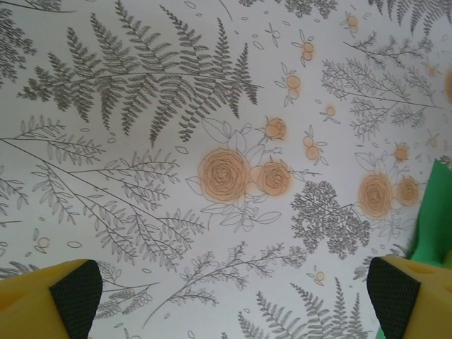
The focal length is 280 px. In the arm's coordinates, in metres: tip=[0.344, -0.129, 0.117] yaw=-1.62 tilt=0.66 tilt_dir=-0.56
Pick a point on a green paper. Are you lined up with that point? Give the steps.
Green paper: at (432, 226)
Where the gripper would land if lowered vertically: (180, 236)
Error right in the picture ~ 0.251 m
Error up in the picture ~ -0.005 m (measured parallel to the ground, though from here the point appears above the landing spot)
Picture right, in the arm's axes = (cos(yaw), sin(yaw)) = (cos(-1.62), sin(-1.62)) = (-0.049, -0.999)
Picture up, in the arm's axes = (-sin(yaw), cos(yaw)) = (0.999, -0.049)
Move = error right * picture right + error up * picture up = 0.251 * (-0.049, -0.999) + (-0.005) * (0.999, -0.049) = (-0.017, -0.251) m
Target = tip + move = (0.344, -0.129) + (-0.017, -0.251) = (0.327, -0.380) m
Length of the move = sqrt((-0.017)**2 + (-0.251)**2) = 0.252 m
Lined up (within 0.02 m)? 0.252 >= 0.02, so no
